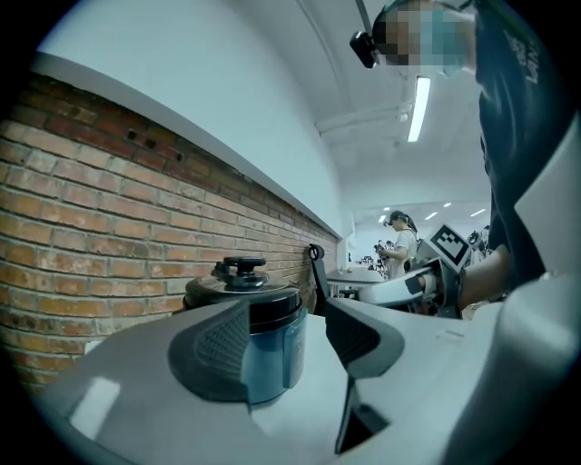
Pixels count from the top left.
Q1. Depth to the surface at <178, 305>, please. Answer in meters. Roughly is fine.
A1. About 0.36m

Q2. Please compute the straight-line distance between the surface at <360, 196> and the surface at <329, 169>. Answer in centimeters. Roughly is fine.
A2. About 132cm

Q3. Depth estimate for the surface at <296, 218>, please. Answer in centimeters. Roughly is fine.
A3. About 123cm

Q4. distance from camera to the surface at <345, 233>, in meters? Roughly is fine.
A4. About 3.09m

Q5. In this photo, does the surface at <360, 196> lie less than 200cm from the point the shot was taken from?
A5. Nope

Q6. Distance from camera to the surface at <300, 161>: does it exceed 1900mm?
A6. Nope

